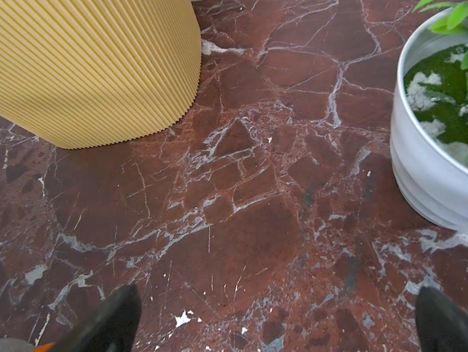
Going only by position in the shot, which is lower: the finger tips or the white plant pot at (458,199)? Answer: The finger tips.
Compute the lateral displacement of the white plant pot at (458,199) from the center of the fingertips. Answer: Right: 0.103 m.
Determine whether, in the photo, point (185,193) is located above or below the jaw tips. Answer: Above.
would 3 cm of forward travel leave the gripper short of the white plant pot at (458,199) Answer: Yes.
